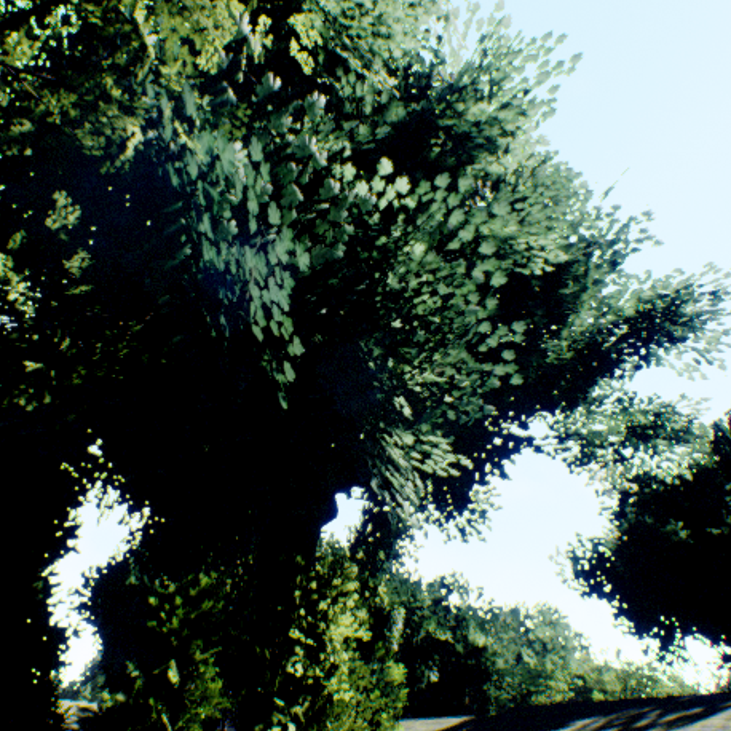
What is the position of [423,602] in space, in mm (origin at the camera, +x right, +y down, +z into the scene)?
(6147, 26169, 59872)

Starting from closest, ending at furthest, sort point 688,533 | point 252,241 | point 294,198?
point 294,198, point 252,241, point 688,533

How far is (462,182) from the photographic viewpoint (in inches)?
610

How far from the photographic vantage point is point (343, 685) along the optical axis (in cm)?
1321

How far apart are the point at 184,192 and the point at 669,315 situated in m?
26.5

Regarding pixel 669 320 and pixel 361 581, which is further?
pixel 361 581

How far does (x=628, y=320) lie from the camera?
98.8 ft

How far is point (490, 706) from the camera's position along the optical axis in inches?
2314

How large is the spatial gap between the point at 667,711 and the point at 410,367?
24.4m

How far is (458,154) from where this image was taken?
68.1 ft

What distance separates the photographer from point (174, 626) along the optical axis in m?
41.8

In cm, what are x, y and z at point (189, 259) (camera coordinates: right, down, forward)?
(-425, -257, 1173)

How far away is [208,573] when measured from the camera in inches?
1794

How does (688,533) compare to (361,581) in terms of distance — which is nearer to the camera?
(688,533)

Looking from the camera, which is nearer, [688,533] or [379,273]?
[379,273]

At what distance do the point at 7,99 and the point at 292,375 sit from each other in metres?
7.66

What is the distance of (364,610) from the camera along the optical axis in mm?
48347

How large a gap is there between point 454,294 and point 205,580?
38.3 metres

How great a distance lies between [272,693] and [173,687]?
34.9 m

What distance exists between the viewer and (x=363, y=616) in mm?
49505

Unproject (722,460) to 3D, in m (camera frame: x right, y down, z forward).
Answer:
(28.98, 7.55, 46.17)

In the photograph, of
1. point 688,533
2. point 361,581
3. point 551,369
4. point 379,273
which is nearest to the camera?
point 379,273

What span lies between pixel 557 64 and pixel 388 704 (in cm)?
5068
